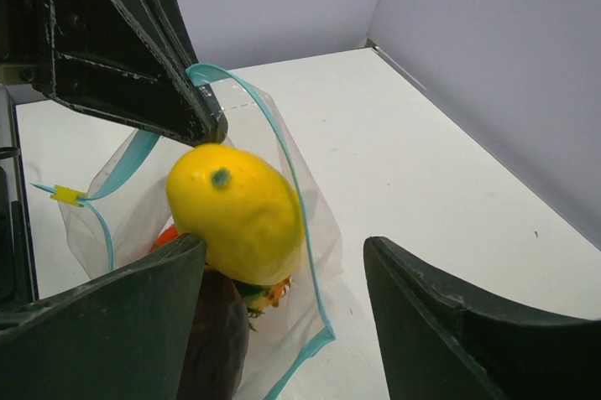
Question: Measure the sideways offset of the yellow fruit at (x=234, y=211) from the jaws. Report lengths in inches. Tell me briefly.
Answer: Close to 0.8 inches to the left.

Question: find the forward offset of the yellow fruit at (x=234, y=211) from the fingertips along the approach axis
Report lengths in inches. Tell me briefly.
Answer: That'd be 0.3 inches.

